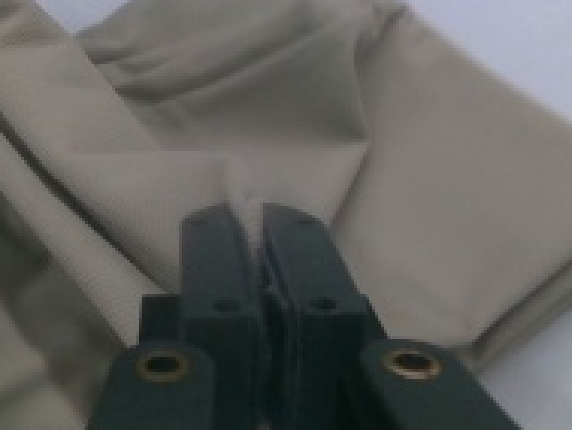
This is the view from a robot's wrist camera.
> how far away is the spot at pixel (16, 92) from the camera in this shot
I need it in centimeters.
16.0 cm.
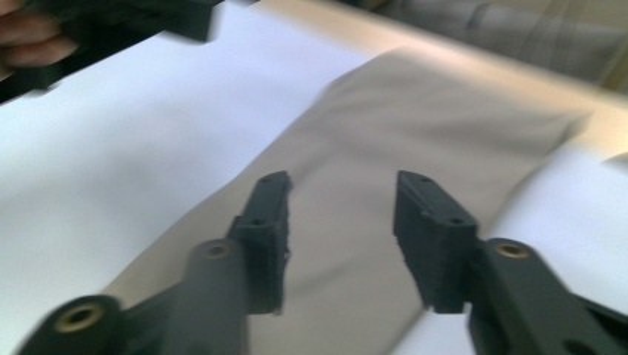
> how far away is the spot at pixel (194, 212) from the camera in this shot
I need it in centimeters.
24.7 cm.
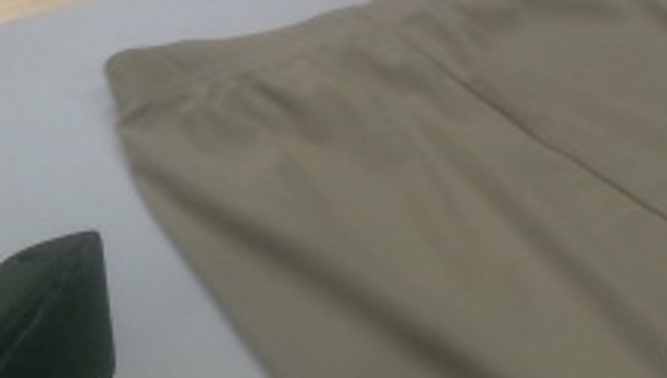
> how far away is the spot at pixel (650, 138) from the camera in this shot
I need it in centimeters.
27.2 cm.
